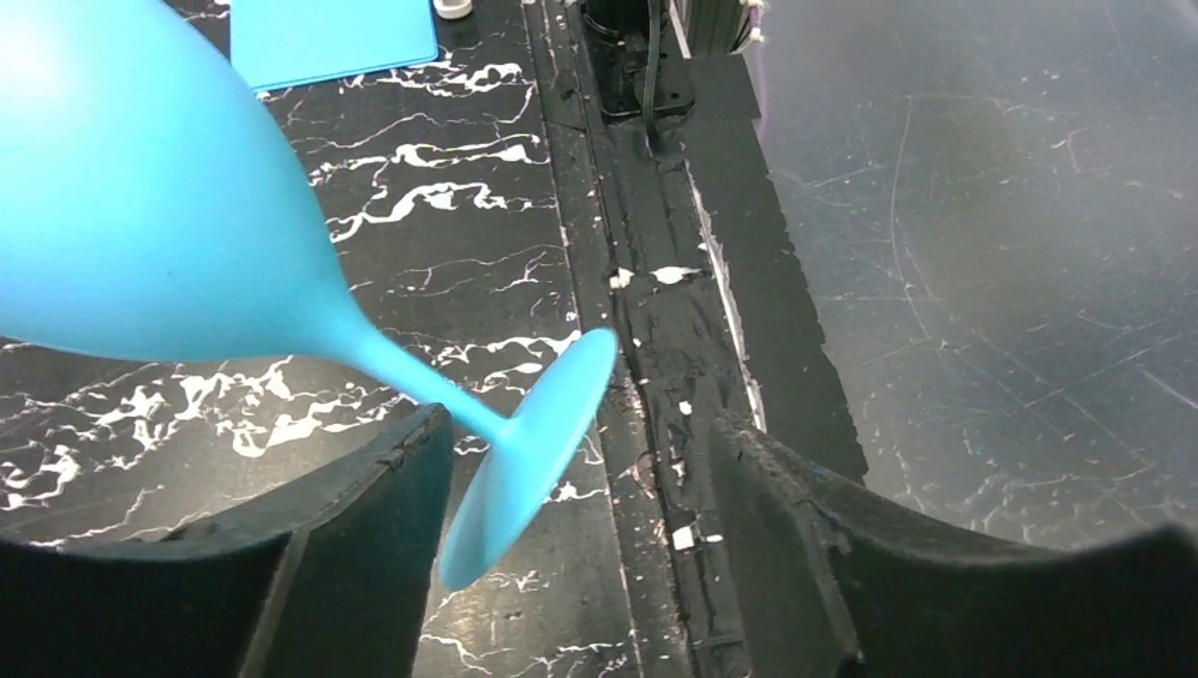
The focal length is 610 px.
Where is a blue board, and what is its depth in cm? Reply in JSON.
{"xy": [305, 41], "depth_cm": 48.1}
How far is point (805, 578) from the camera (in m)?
0.081
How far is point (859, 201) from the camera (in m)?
0.417
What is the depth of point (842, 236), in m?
0.406
